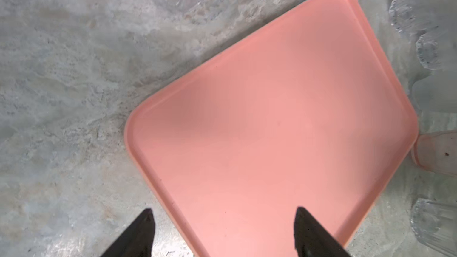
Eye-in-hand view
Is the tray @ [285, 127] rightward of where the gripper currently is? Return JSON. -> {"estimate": true}
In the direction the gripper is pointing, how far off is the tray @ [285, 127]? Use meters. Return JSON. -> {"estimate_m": 0.150}
